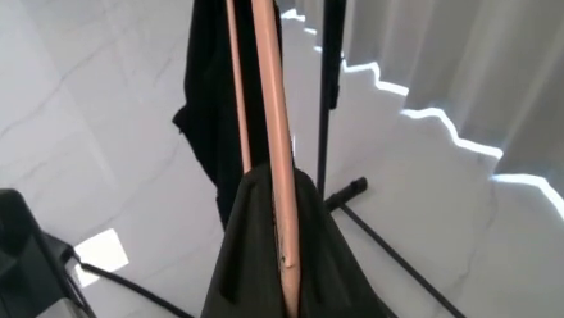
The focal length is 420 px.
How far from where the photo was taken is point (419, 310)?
1.16 metres

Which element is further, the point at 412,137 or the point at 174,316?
the point at 412,137

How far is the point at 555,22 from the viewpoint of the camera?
112.8cm

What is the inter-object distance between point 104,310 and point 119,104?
918mm

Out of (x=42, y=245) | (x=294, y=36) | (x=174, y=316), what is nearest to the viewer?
(x=42, y=245)

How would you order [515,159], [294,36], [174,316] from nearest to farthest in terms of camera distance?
[174,316] < [515,159] < [294,36]

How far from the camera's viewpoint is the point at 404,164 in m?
1.49

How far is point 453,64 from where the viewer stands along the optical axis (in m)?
1.48

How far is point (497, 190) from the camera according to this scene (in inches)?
55.28

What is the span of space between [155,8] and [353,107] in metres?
1.23

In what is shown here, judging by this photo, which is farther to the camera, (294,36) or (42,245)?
(294,36)

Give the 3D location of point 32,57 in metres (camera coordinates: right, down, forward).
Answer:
(-1.292, -0.533, 2.052)

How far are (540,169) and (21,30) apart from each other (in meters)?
2.55

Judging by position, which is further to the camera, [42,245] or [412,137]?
[412,137]

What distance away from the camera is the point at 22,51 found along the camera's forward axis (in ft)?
6.88

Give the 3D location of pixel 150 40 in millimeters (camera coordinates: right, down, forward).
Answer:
(-647, -583, 2019)

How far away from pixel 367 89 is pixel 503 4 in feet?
2.00

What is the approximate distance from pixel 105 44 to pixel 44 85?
0.37 metres

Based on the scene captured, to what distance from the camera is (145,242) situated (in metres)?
1.31

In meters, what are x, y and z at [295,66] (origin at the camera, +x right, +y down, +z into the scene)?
(0.054, -0.407, 1.874)

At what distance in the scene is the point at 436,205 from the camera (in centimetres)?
138.0

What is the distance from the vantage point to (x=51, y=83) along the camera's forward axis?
6.207ft

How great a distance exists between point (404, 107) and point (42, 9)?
82.58 inches
